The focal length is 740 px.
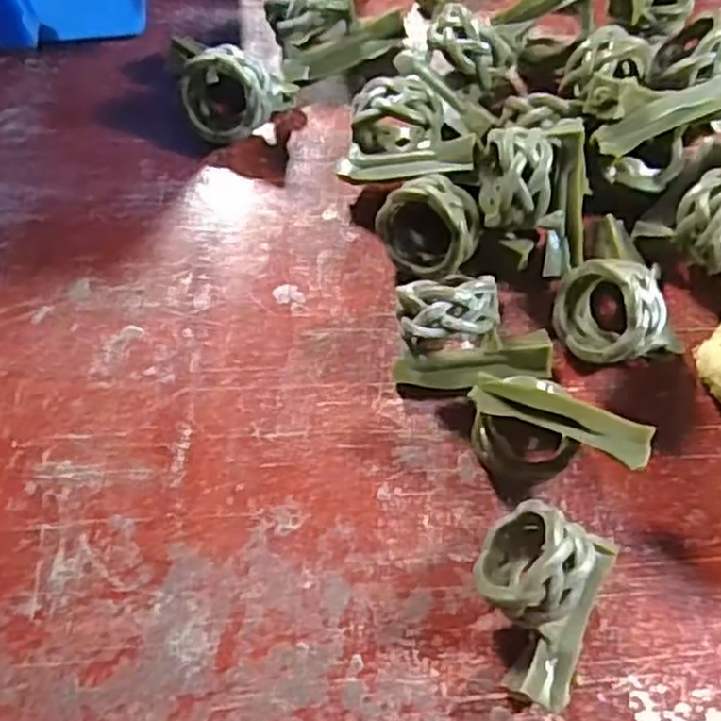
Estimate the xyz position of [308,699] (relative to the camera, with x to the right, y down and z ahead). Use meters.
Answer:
(-0.011, 0.074, 0.161)

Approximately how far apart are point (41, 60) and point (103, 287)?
8.2 cm

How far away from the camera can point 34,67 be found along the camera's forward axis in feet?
0.744

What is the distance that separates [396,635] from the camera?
0.544ft

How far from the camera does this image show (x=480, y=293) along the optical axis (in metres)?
0.172

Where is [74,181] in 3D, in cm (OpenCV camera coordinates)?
(-8.1, -5.1, 21.1)

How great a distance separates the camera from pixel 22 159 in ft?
0.703

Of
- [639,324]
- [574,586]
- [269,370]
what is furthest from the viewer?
[269,370]

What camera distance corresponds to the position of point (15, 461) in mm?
181

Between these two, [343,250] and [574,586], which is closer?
[574,586]

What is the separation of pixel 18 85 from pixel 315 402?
0.137 m

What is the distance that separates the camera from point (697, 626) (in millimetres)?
166

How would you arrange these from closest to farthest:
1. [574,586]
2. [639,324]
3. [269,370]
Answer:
[574,586] < [639,324] < [269,370]

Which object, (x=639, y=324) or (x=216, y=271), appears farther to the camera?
(x=216, y=271)

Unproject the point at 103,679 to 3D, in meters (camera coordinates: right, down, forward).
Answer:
(-0.057, 0.070, 0.163)

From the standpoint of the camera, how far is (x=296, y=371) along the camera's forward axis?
0.189 metres

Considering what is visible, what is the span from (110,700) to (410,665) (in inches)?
2.59

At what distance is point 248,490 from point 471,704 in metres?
0.069

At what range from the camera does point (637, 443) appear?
0.511ft

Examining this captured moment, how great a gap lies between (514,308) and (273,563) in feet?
0.293

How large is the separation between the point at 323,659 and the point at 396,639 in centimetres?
1.7

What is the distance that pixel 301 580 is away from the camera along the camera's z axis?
0.560 ft
